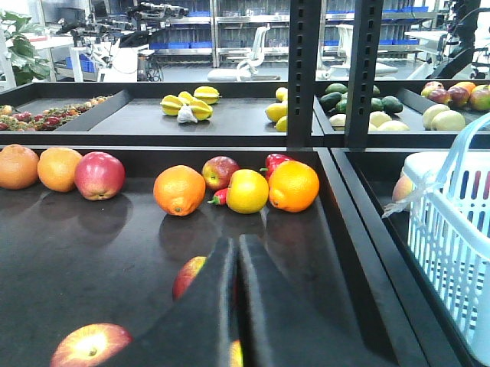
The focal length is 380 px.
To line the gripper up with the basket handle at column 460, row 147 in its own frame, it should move 24.6 centimeters to the right and 5.8 centimeters down.
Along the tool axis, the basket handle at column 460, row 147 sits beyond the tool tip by 28.2 centimeters.
